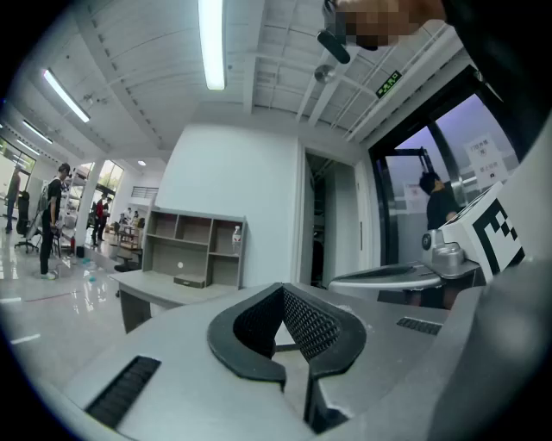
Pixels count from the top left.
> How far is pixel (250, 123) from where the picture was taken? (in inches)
It's about 53.1 inches away.
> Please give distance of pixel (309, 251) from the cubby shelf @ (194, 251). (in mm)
Roughly 1285 millimetres in a straight line.
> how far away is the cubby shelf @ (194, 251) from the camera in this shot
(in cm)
I'd estimate 99.5 centimetres.
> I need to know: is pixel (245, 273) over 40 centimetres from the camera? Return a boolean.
True
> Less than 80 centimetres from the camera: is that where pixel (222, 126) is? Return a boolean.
False
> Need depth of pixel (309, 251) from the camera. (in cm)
That's 161.6 centimetres.
